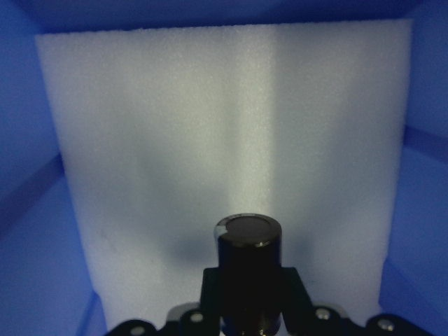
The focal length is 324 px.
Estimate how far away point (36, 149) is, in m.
0.156
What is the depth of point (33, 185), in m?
0.154
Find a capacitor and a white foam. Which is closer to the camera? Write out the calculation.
Capacitor: at (248, 255), depth ≈ 13.7 cm
White foam: at (211, 118), depth ≈ 17.9 cm
Compare the depths: 13.7 < 17.9
Closer to the camera: capacitor
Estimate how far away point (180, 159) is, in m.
0.185
